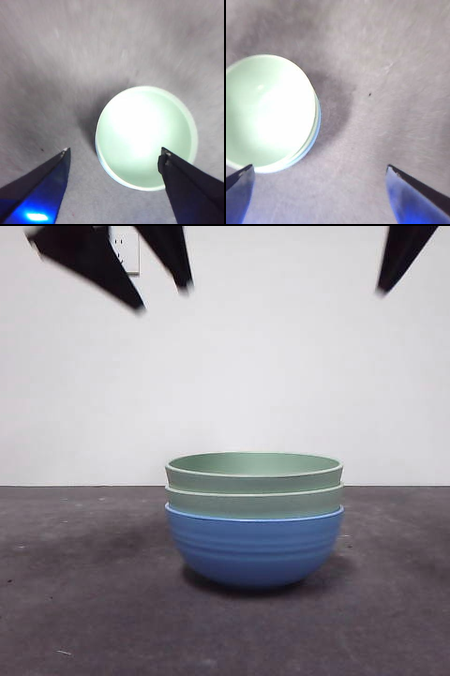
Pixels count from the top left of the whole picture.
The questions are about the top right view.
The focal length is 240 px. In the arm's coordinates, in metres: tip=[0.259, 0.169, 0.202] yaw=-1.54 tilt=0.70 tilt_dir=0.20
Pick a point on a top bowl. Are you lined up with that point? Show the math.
Top bowl: at (258, 112)
Going straight down, the gripper lands at: (339, 189)
Offset right in the image ≈ -0.117 m
Offset up in the image ≈ 0.109 m
Image right, in the arm's axes = (cos(yaw), sin(yaw)) = (cos(-1.54), sin(-1.54)) = (0.031, -1.000)
Image up, in the arm's axes = (-sin(yaw), cos(yaw)) = (1.000, 0.031)
Move = offset right × image right + offset up × image up = -0.117 × (0.031, -1.000) + 0.109 × (1.000, 0.031) = (0.105, 0.120) m
Target = tip + move = (0.259, 0.169) + (0.105, 0.120) = (0.364, 0.289) m
Length of the move = √(0.105² + 0.120²) = 0.159 m
Lined up (within 0.02 m)? 0.159 ≥ 0.02, so no
